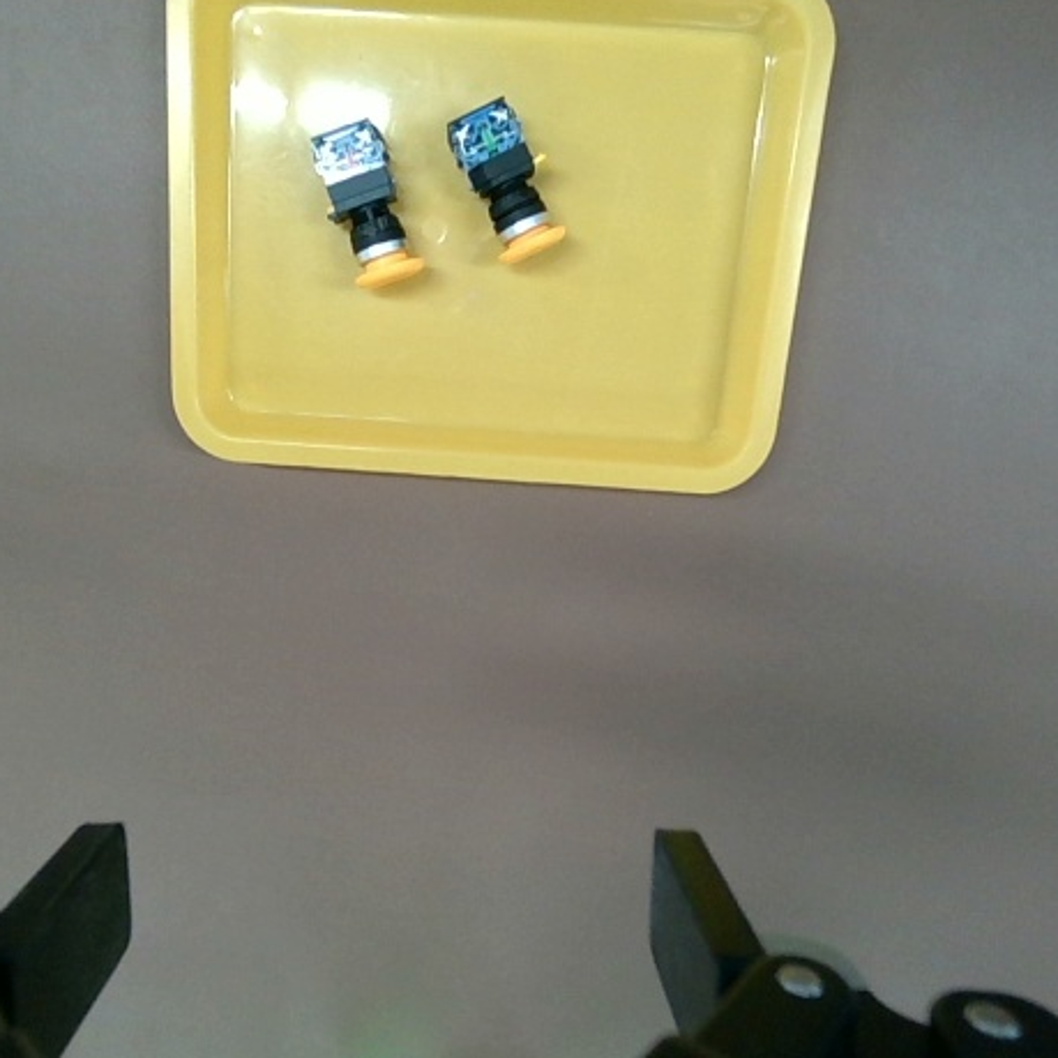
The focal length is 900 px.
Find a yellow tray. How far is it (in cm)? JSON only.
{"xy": [614, 360], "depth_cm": 50.8}
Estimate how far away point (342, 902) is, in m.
0.599
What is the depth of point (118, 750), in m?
0.577
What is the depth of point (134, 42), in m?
0.474
